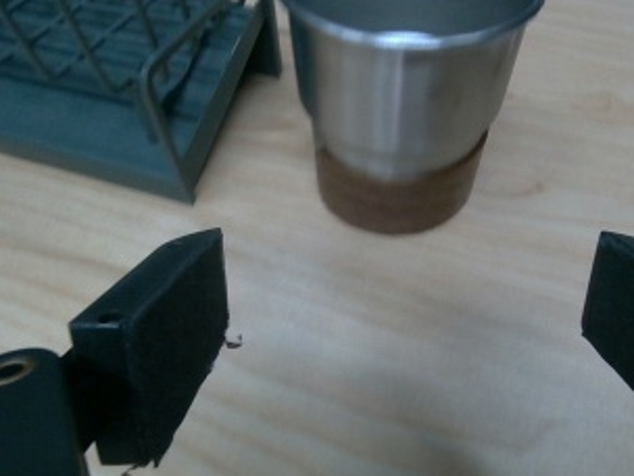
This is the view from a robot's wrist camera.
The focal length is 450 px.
Input: Estimate, in the real 3D scene, the distance from the surface at (x=476, y=126) to the steel cup seen at (x=407, y=99).
(1) 5 cm
(2) 3 cm
Output: 2
Input: Estimate, in the real 3D scene, the distance from the surface at (x=249, y=422) to the surface at (x=632, y=120).
(1) 35 cm
(2) 22 cm
(3) 56 cm
Output: 2
Input: Estimate, in the real 3D scene, the distance from the surface at (x=182, y=216) to the surface at (x=374, y=412).
(1) 32 cm
(2) 11 cm
(3) 19 cm
Output: 2
Input: Estimate, in the real 3D scene, the distance from the surface at (x=516, y=466) to the surface at (x=595, y=82).
(1) 12 cm
(2) 20 cm
(3) 7 cm
Output: 2
Input: What's the z-distance of the surface at (x=516, y=466) from the camera?
(1) 7 cm
(2) 4 cm
(3) 22 cm
(4) 12 cm
Output: 4
Input: Say whether the surface at (x=374, y=412) sits closer to the lens than the surface at (x=595, y=82) does.
(1) No
(2) Yes
Output: 2
Input: Find the depth of the steel cup seen at (x=407, y=99).
(1) 22 cm
(2) 12 cm
Output: 2
Input: What's nearer the camera in this picture, the surface at (x=632, y=120) or the surface at (x=476, y=126)?
(1) the surface at (x=476, y=126)
(2) the surface at (x=632, y=120)
Output: 1
